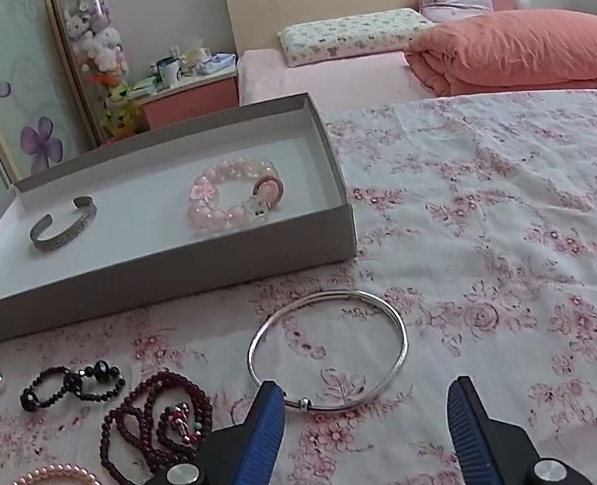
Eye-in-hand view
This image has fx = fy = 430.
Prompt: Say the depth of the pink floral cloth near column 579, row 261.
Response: roughly 20.0 cm

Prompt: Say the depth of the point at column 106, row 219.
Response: roughly 33.7 cm

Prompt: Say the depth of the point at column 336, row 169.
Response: roughly 25.4 cm

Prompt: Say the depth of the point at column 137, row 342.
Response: roughly 22.0 cm

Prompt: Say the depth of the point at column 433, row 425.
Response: roughly 15.0 cm

